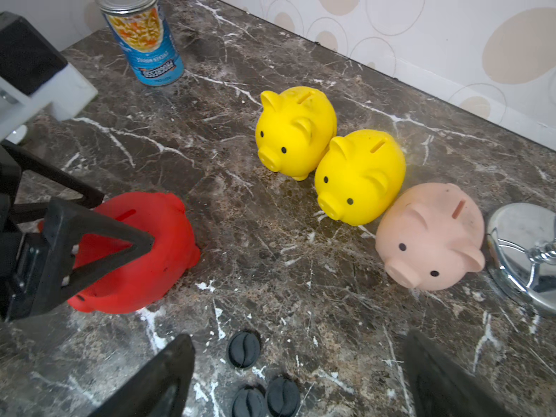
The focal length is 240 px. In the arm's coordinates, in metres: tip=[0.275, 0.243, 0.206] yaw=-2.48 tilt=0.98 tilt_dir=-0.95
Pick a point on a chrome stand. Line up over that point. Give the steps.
Chrome stand: pixel (543, 257)
Going straight down, the gripper lands at: (289, 352)
Error right in the image ≈ 0.326 m
Error up in the image ≈ 0.101 m
Image right, in the arm's axes = (cos(yaw), sin(yaw)) = (cos(-2.48), sin(-2.48)) = (-0.789, -0.614)
Image up, in the arm's axes = (-sin(yaw), cos(yaw)) = (0.614, -0.789)
Move = error right · image right + error up · image up = 0.326 · (-0.789, -0.614) + 0.101 · (0.614, -0.789) = (-0.195, -0.280) m
New position = tip + move = (0.275, 0.243) + (-0.195, -0.280) = (0.080, -0.037) m
Length of the move = √((-0.195)² + (-0.280)²) = 0.341 m
Lined up to begin with (within 0.02 m)? 0.341 ≥ 0.02, so no
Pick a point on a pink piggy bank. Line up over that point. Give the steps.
Pink piggy bank: pixel (431, 235)
Going straight down, the gripper lands at: (289, 352)
Error right in the image ≈ 0.132 m
Error up in the image ≈ 0.091 m
Image right, in the arm's axes = (cos(yaw), sin(yaw)) = (cos(-2.48), sin(-2.48)) = (-0.789, -0.614)
Image up, in the arm's axes = (-sin(yaw), cos(yaw)) = (0.614, -0.789)
Move = error right · image right + error up · image up = 0.132 · (-0.789, -0.614) + 0.091 · (0.614, -0.789) = (-0.048, -0.153) m
New position = tip + move = (0.275, 0.243) + (-0.048, -0.153) = (0.227, 0.090) m
Length of the move = √((-0.048)² + (-0.153)²) = 0.160 m
Lined up to begin with (within 0.02 m)? 0.160 ≥ 0.02, so no
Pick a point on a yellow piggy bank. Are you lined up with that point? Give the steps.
Yellow piggy bank: pixel (296, 132)
Going straight down, the gripper lands at: (289, 352)
Error right in the image ≈ 0.001 m
Error up in the image ≈ 0.211 m
Image right, in the arm's axes = (cos(yaw), sin(yaw)) = (cos(-2.48), sin(-2.48)) = (-0.789, -0.614)
Image up, in the arm's axes = (-sin(yaw), cos(yaw)) = (0.614, -0.789)
Move = error right · image right + error up · image up = 0.001 · (-0.789, -0.614) + 0.211 · (0.614, -0.789) = (0.129, -0.167) m
New position = tip + move = (0.275, 0.243) + (0.129, -0.167) = (0.404, 0.076) m
Length of the move = √(0.129² + (-0.167)²) = 0.211 m
Lined up (within 0.02 m)? 0.211 ≥ 0.02, so no
